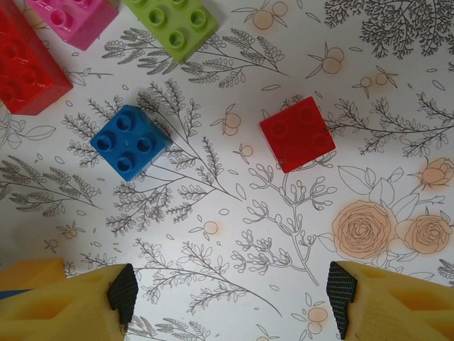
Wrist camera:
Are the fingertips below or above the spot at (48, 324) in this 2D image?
Above
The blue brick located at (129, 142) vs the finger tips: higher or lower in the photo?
Higher
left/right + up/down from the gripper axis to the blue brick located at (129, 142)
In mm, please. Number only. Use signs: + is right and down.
-56, -20
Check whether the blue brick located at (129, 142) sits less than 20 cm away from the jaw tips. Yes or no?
Yes
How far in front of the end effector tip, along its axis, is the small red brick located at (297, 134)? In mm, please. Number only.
71
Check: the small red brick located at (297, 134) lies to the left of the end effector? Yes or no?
No
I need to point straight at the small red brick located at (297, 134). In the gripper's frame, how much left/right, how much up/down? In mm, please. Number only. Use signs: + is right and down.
35, -27
